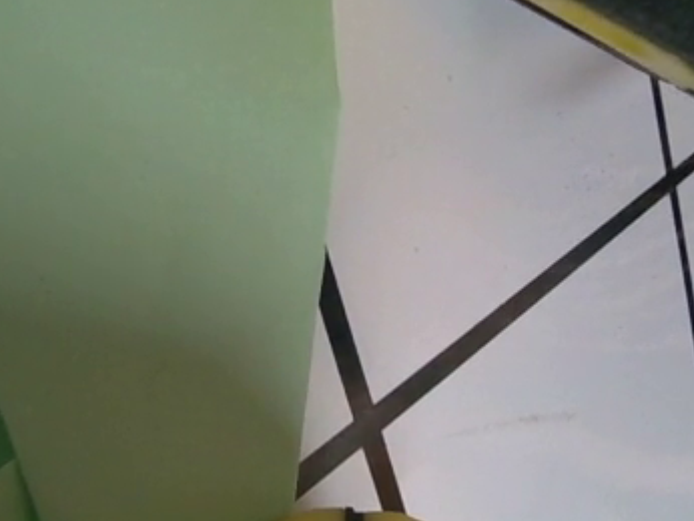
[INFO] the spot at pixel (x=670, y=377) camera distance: 17.0 cm
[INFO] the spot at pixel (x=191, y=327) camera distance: 8.4 cm
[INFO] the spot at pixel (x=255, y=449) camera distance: 8.9 cm
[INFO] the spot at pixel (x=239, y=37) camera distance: 9.0 cm
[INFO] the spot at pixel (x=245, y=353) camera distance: 8.9 cm
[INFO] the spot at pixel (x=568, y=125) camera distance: 13.9 cm
